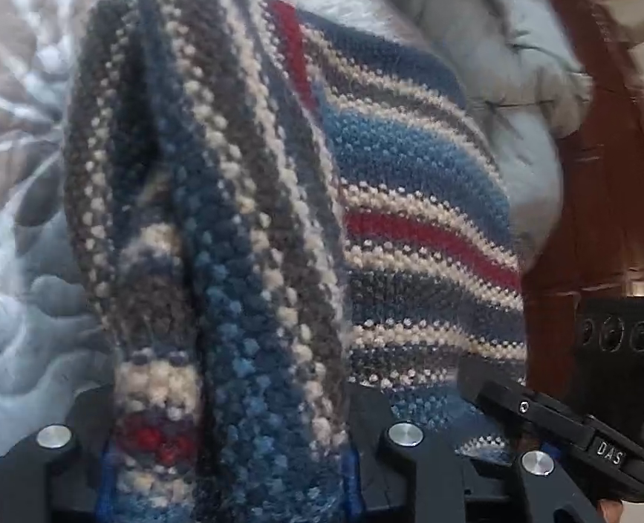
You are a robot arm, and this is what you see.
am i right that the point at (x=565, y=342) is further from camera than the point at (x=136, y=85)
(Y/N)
Y
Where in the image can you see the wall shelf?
not in this picture
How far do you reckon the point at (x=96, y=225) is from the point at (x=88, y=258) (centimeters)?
0.8
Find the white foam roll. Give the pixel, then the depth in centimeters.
not in frame
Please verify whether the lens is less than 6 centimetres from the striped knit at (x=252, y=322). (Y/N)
N
